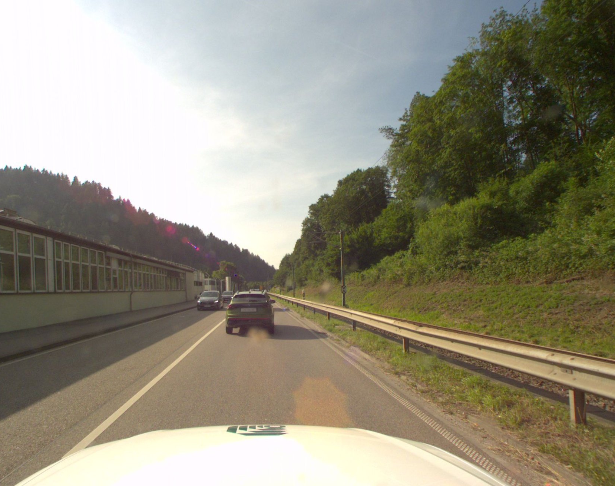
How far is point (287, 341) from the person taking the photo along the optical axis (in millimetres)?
10409

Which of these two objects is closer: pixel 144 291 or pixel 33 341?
pixel 33 341

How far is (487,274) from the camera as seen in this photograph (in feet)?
80.0

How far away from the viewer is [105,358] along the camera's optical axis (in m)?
7.50

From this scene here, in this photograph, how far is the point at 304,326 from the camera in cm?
1489

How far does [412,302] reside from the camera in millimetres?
27659

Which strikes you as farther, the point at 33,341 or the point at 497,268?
the point at 497,268

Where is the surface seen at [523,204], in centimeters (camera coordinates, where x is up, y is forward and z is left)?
(290, 3423, -1772)

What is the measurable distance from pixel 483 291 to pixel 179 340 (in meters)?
18.0

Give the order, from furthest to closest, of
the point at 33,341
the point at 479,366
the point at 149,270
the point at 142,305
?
the point at 149,270 → the point at 142,305 → the point at 33,341 → the point at 479,366

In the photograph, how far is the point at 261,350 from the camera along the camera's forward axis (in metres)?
8.75

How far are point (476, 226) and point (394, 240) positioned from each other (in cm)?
2772

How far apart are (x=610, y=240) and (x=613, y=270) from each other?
5.59 ft

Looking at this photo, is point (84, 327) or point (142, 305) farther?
point (142, 305)

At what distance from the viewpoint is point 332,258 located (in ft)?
204

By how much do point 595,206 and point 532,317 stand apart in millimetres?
12836

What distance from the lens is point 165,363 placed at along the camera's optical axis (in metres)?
6.95

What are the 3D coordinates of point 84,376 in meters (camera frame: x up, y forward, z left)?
(-2.38, 5.79, 4.07)

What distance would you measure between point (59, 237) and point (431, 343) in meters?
16.5

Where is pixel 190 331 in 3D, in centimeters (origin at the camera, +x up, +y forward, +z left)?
(-329, 1270, 443)

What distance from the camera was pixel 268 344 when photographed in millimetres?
9858

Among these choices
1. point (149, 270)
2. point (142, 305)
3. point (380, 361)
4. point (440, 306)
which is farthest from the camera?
point (149, 270)

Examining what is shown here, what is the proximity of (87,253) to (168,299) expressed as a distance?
1779cm
